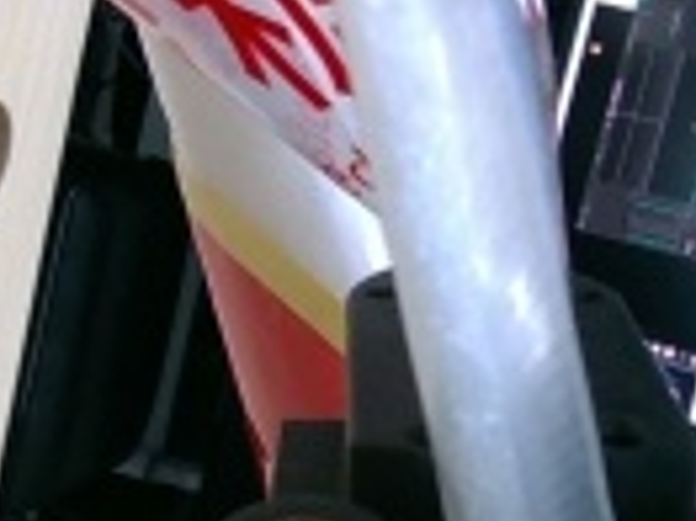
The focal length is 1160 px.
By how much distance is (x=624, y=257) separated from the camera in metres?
1.681

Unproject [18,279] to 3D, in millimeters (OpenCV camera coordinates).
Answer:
(-164, 9, 581)

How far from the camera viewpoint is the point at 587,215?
168.0 centimetres

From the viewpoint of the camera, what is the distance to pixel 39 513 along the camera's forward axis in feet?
4.413

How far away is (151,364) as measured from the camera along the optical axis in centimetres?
158.5

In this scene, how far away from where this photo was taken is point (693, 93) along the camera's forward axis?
162.0 centimetres

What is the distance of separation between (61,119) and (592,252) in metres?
1.215

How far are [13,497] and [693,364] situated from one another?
974mm

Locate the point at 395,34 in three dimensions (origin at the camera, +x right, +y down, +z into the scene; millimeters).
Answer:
(3, -13, 68)

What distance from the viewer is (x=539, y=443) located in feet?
0.232

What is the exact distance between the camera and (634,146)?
1.648 meters

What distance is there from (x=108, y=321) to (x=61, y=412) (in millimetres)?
125

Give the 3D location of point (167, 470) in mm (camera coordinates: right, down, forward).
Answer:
(-285, 334, 1837)

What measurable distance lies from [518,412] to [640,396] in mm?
19

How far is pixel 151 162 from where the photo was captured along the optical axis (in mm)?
1385

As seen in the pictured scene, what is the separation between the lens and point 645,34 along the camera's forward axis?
1617 mm
